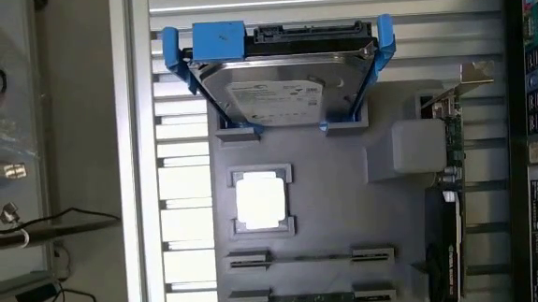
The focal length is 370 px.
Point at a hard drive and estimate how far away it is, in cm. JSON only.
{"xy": [275, 76], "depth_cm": 20.6}
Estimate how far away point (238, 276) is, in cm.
33.8
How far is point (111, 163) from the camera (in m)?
1.20
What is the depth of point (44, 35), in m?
1.21
